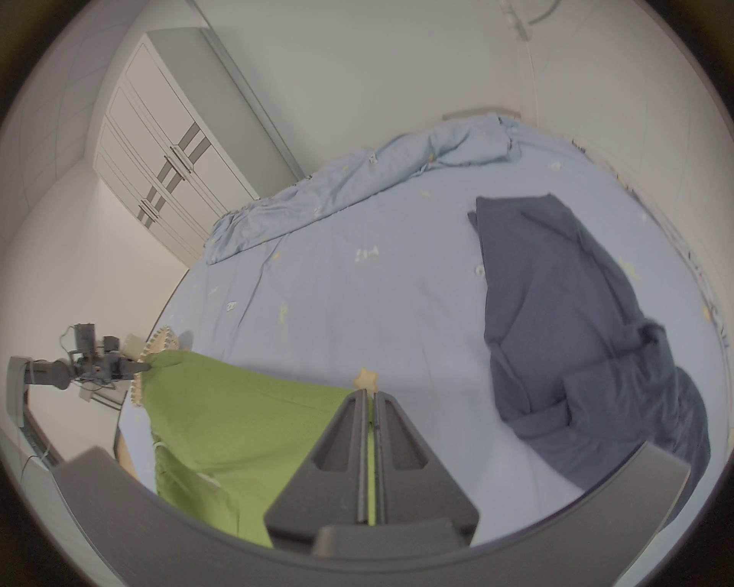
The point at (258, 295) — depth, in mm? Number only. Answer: 451
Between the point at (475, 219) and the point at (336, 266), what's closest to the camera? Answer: point at (475, 219)
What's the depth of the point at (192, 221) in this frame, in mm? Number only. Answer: 1251
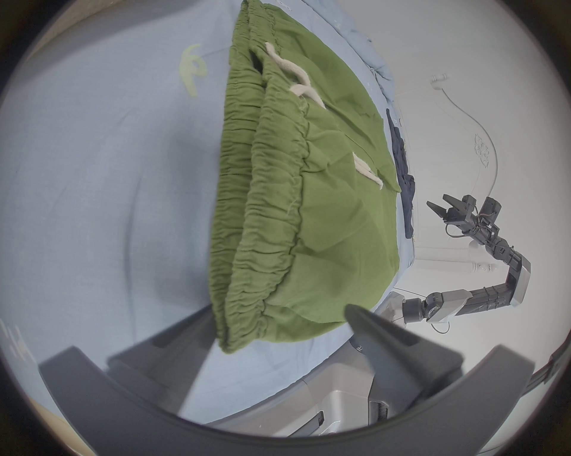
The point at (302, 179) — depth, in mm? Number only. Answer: 83
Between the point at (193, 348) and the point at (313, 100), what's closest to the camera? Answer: point at (193, 348)
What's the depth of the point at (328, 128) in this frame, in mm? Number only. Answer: 100
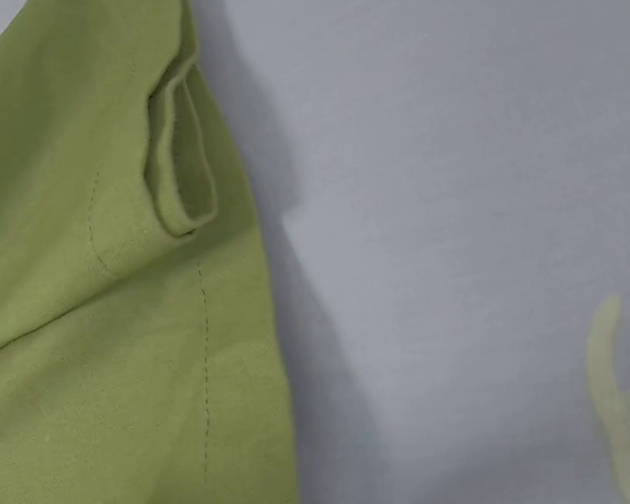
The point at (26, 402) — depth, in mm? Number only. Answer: 101
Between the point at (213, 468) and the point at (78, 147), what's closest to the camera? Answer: point at (213, 468)
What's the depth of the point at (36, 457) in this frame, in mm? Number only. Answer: 96
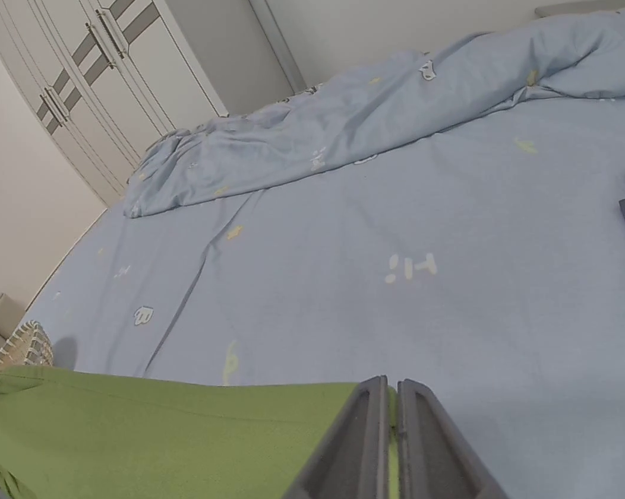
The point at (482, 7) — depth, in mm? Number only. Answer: 888
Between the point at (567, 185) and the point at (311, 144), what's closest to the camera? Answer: point at (567, 185)
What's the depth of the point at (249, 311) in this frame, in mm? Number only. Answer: 344
